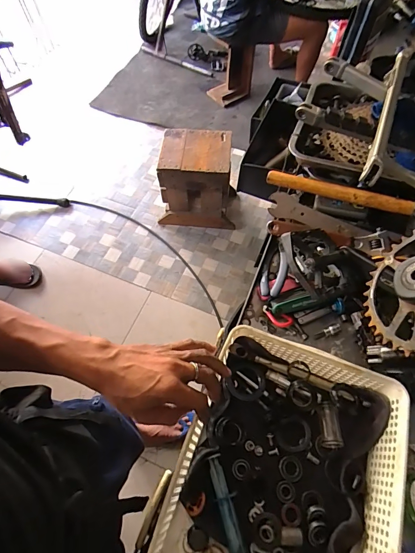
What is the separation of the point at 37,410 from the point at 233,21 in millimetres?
1896

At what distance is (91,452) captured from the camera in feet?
1.520

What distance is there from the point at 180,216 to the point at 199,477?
1.312 meters

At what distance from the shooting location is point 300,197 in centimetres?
67.0

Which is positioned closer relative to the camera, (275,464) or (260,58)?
(275,464)

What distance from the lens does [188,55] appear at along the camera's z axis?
223.9cm

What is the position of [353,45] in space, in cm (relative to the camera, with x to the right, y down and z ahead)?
(35.7, -56.6, 78.2)

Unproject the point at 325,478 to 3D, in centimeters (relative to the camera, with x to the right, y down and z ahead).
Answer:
(15.8, 26.8, 46.1)

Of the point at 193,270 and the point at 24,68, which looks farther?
the point at 24,68

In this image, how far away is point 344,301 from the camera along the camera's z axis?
0.571 m

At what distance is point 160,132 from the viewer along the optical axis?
195.5 centimetres

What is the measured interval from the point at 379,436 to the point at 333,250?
27.2cm

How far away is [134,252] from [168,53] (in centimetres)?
157.5

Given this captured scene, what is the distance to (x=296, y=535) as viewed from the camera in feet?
1.398

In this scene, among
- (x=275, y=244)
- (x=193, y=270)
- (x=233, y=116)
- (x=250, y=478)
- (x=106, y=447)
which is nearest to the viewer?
(x=250, y=478)

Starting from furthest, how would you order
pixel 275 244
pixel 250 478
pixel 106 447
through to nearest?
pixel 275 244 → pixel 106 447 → pixel 250 478

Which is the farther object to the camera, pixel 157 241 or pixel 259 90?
pixel 259 90

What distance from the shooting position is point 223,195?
1.473 m

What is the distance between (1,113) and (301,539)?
68.83 inches

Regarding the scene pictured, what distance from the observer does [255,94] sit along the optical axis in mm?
2177

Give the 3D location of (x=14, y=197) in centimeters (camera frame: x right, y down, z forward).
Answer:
(-102.0, -41.9, 171.9)

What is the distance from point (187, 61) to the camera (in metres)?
2.238

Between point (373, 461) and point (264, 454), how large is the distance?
14.3 cm
